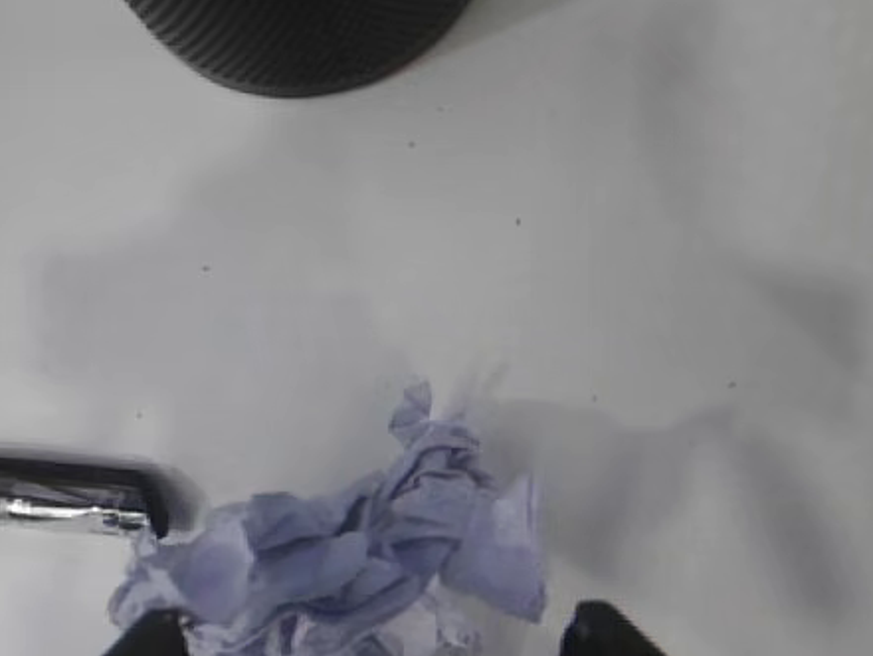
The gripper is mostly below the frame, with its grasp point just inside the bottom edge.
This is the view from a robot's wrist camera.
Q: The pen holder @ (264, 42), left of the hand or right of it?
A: left
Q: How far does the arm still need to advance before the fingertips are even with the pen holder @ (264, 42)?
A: 7.2 cm
